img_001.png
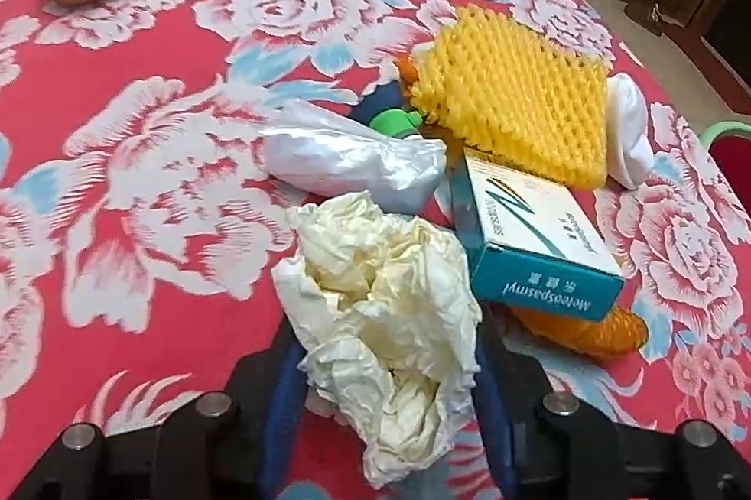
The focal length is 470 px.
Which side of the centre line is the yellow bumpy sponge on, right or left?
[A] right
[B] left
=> A
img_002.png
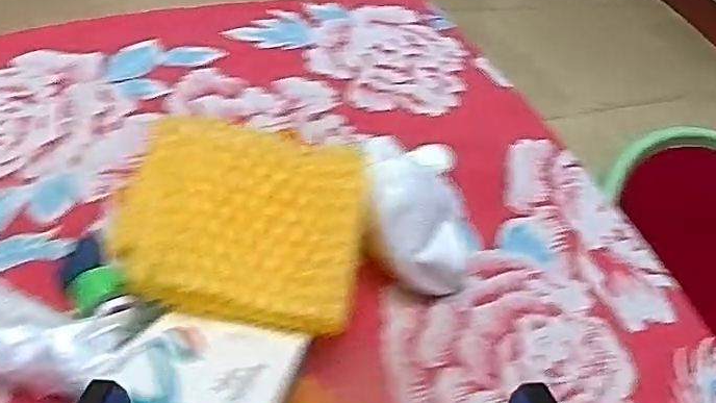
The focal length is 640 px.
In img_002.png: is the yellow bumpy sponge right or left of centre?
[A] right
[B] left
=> B
